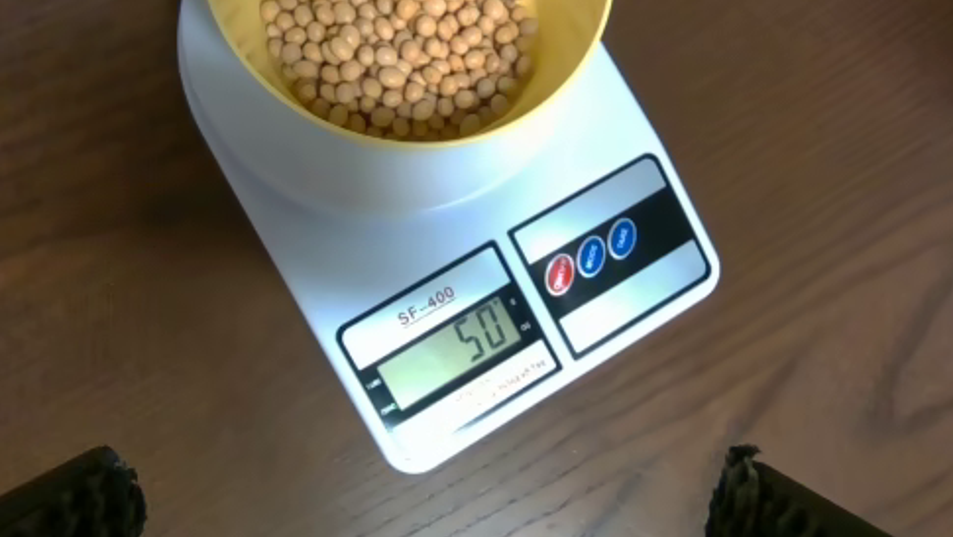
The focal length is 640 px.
<question>Must the jaws be moved left so they line up with the white scale near column 291, row 181? True or false?</question>
<answer>True</answer>
<question>How much must you move, and which ways, to put your fingers on the yellow bowl near column 578, row 24?</question>
<answer>You'd move 1.8 inches to the right, 2.1 inches up and 5.5 inches forward.</answer>
<question>How far ahead of the fingertips is the white scale near column 291, row 181, measured along the gripper's pointing direction?</question>
<answer>5.2 inches along the approach axis.</answer>
<question>How much up or down, in gripper terms, separates the jaws' aim from the white scale near column 291, row 181?</question>
<answer>Around 0.2 inches up, I think.</answer>
